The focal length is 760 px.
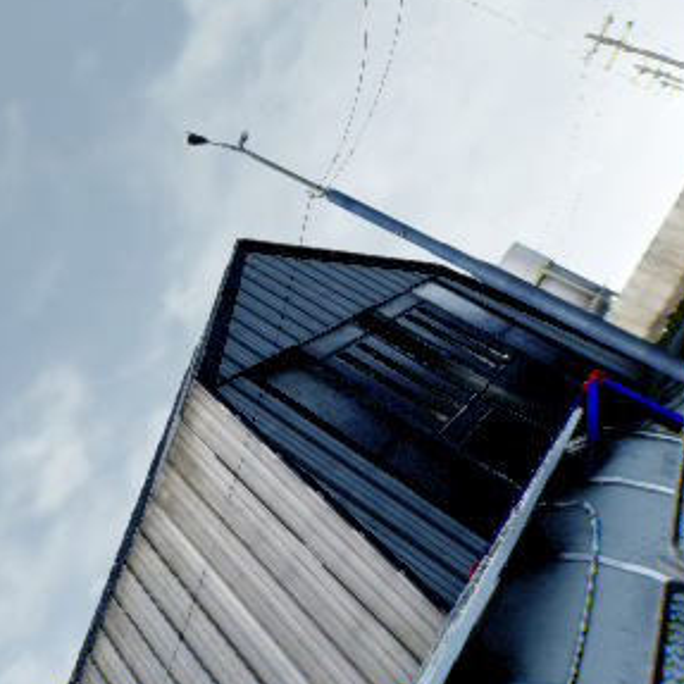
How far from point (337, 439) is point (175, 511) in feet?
17.4

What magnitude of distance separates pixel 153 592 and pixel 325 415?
7.63 metres

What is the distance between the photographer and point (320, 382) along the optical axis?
1058 inches

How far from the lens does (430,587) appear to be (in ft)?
63.1

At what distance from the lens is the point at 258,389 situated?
2364 centimetres

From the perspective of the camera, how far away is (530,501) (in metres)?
6.27

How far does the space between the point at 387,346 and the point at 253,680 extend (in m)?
13.0

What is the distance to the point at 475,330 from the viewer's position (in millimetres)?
35904

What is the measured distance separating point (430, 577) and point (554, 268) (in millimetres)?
53453

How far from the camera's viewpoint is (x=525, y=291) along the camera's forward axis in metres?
12.1

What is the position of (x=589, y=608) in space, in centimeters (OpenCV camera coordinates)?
(151, 167, 557)

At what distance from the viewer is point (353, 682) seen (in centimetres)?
1982

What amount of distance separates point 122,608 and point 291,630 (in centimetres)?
717

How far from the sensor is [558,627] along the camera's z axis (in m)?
5.36

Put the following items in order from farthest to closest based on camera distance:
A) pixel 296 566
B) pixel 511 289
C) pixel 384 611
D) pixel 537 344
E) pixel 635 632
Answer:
pixel 537 344
pixel 296 566
pixel 384 611
pixel 511 289
pixel 635 632

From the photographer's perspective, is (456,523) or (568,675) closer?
(568,675)

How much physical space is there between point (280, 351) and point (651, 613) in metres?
21.3

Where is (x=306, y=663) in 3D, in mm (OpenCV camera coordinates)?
(-1098, 8047, 20647)

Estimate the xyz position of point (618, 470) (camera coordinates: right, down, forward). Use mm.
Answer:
(2388, 1103, 7739)

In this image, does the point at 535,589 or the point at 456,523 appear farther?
the point at 456,523

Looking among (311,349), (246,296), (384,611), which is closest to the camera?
(384,611)

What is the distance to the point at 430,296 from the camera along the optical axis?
3806cm

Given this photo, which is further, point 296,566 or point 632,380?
point 632,380
